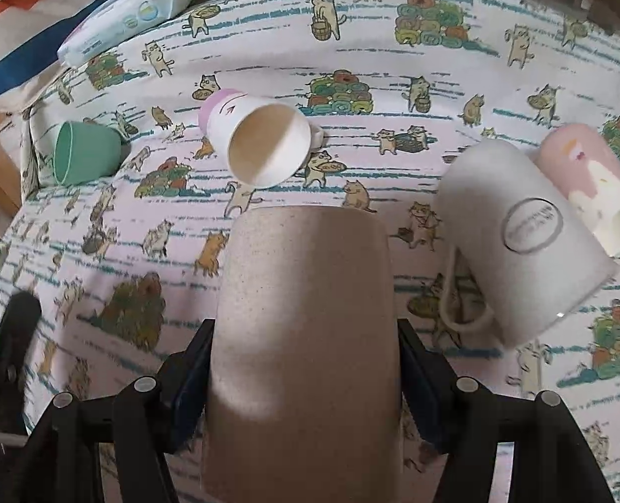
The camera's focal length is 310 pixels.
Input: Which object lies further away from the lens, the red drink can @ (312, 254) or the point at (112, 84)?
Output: red drink can not found
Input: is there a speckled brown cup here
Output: yes
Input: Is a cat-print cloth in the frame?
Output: yes
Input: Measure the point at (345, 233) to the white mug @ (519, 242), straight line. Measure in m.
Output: 0.093
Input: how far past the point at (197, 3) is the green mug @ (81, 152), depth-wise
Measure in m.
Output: 0.042
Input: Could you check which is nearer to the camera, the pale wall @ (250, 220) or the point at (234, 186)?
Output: can't see any pale wall
